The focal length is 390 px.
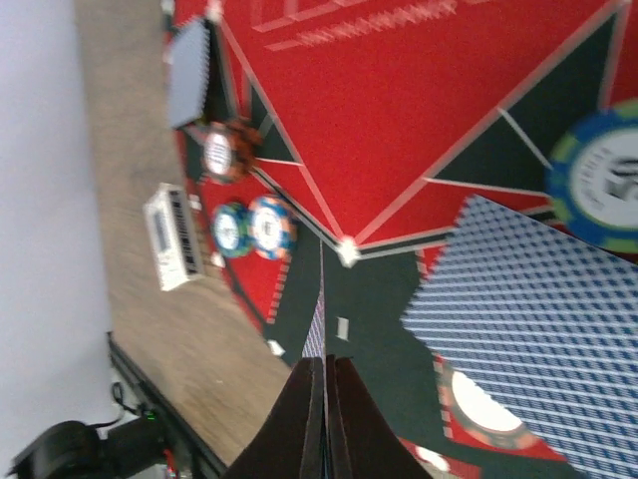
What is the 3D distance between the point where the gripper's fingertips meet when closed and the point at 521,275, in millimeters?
84

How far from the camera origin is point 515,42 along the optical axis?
13.3 centimetres

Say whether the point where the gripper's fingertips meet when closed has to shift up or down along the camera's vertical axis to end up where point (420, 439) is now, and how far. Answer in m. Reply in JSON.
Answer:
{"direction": "down", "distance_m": 0.063}

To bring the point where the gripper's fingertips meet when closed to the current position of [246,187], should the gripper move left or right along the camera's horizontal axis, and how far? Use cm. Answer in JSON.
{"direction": "left", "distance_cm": 5.2}

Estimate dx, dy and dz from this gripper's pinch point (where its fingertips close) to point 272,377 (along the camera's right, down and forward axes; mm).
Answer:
(-35, 69, 196)

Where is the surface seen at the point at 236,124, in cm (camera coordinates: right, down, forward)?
(-5.2, -7.4, 25.1)

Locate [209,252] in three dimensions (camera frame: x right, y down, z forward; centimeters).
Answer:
(-9.4, 1.2, 34.1)

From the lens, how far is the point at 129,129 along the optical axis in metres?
0.467

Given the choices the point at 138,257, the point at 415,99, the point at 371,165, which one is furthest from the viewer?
the point at 138,257

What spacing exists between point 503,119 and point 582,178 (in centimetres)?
3.9

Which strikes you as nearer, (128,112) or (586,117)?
(586,117)

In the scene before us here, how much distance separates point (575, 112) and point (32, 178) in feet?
2.484

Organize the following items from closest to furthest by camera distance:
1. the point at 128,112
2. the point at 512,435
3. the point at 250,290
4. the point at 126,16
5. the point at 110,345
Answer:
1. the point at 512,435
2. the point at 250,290
3. the point at 126,16
4. the point at 128,112
5. the point at 110,345

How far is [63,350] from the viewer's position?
27.41 inches

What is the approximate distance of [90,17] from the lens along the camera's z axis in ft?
1.747

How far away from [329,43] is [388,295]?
5.19 inches

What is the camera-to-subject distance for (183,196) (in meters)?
0.363

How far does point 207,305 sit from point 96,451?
0.317m

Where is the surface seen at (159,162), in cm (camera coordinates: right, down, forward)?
(-16.4, -8.1, 40.6)

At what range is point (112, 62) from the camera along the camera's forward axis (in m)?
0.483

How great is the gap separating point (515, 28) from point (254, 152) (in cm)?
16.8

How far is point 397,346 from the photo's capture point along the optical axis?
0.629 ft

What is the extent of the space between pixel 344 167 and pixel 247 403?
0.230 meters

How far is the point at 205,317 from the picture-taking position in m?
0.370

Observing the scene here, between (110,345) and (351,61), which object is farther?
(110,345)

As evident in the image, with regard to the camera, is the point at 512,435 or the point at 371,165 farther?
the point at 371,165

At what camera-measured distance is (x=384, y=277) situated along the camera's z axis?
19.3cm
